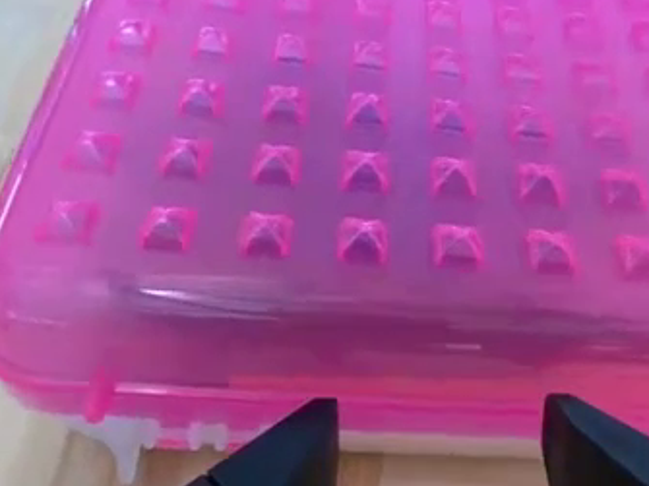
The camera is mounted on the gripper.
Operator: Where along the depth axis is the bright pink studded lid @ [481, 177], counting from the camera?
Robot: ~4.7 inches
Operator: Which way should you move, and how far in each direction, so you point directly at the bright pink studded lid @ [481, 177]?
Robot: right: 0.3 inches and up: 1.6 inches
